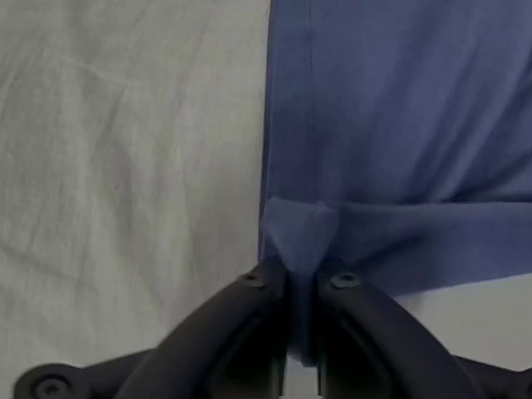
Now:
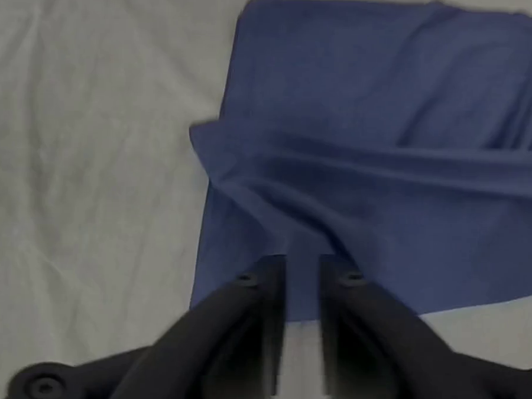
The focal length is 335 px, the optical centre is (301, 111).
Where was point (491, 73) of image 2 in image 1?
out of view
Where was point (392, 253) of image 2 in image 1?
[478, 30]
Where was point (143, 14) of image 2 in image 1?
out of view
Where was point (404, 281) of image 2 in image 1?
[497, 54]
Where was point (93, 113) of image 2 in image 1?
out of view
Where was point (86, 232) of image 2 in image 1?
[134, 31]
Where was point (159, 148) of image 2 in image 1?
out of view
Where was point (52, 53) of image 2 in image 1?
out of view
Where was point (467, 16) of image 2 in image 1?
out of view
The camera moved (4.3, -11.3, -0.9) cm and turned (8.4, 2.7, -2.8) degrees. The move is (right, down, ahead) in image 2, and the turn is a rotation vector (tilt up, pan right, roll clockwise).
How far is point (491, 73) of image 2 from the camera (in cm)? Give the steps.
Match in image 1: out of view, so can't triangulate
Depth by eye: about 33.5 cm
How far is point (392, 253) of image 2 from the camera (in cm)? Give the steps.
Match in image 1: (478, 30)
Lens distortion: too large to triangulate
Depth by eye: about 20.7 cm
